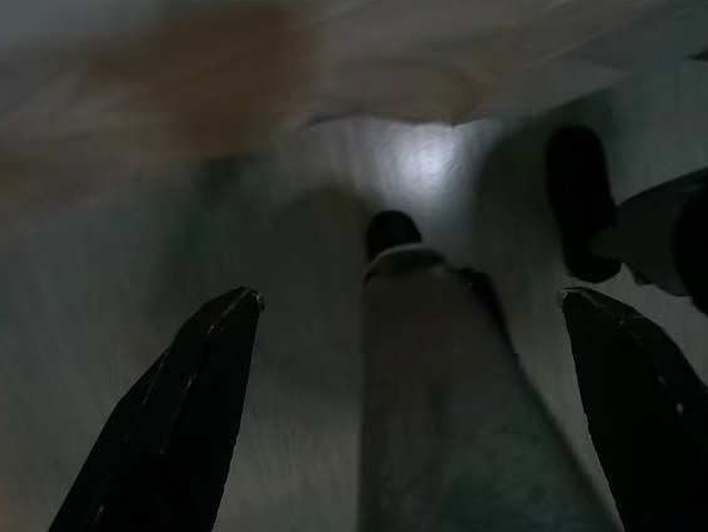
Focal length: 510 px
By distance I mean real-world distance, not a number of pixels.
The point at (216,262) and the point at (182,380) sit about 59 cm from each other.
Measured in 3D, the distance from the point at (210,338) to the point at (696,428) is 7 cm.
In camera coordinates, the point at (281,180) has a depth of 62 cm.
Measured from the camera, the point at (83,337) is 67 cm away.
